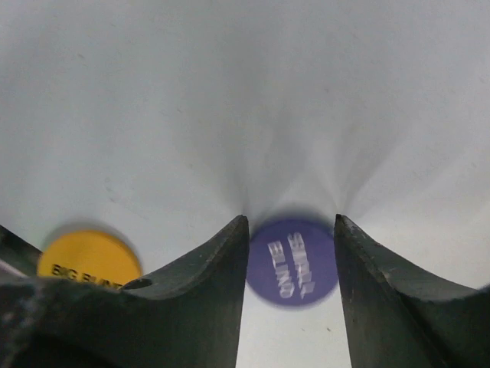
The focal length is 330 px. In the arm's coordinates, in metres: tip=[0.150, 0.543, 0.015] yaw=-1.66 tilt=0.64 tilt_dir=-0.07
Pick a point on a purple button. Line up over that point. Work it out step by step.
Purple button: pixel (291, 266)
Spot straight below the gripper: (291, 223)
Error right in the picture ~ 0.000 m
Error up in the picture ~ -0.019 m
Picture right, in the arm's axes = (cos(yaw), sin(yaw)) = (cos(-1.66), sin(-1.66)) = (-0.089, -0.996)
Picture up, in the arm's axes = (-sin(yaw), cos(yaw)) = (0.996, -0.089)
Move = error right * picture right + error up * picture up = 0.000 * (-0.089, -0.996) + (-0.019) * (0.996, -0.089) = (-0.019, 0.002) m
Goal = tip + move = (0.150, 0.543) + (-0.019, 0.002) = (0.131, 0.545) m
Length of the move = sqrt((-0.019)**2 + 0.002**2) = 0.019 m
Lined up before the move (within 0.02 m)? 0.019 < 0.02, so yes
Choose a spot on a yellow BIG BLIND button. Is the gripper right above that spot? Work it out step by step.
Yellow BIG BLIND button: pixel (88, 257)
Spot straight below the gripper: (291, 223)
Error right in the picture ~ -0.093 m
Error up in the picture ~ -0.015 m
Picture right, in the arm's axes = (cos(yaw), sin(yaw)) = (cos(-1.66), sin(-1.66)) = (-0.089, -0.996)
Picture up, in the arm's axes = (-sin(yaw), cos(yaw)) = (0.996, -0.089)
Move = error right * picture right + error up * picture up = -0.093 * (-0.089, -0.996) + (-0.015) * (0.996, -0.089) = (-0.007, 0.094) m
Goal = tip + move = (0.150, 0.543) + (-0.007, 0.094) = (0.143, 0.637) m
Length of the move = sqrt((-0.007)**2 + 0.094**2) = 0.094 m
Lined up (within 0.02 m)? 0.094 >= 0.02, so no
